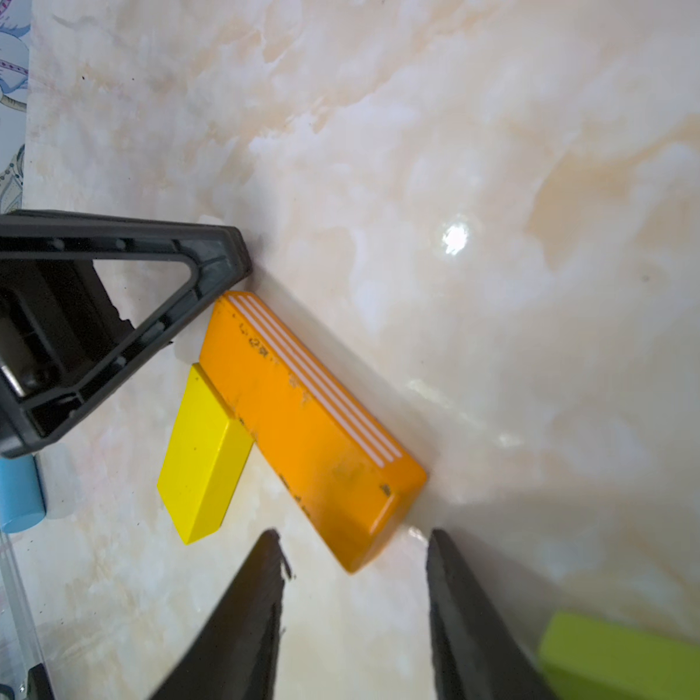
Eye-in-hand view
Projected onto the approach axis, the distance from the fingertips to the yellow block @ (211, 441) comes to 4.4 centimeters.
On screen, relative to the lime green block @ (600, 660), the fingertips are higher.
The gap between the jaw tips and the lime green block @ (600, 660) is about 4.9 centimeters.
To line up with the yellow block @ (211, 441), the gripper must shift left.
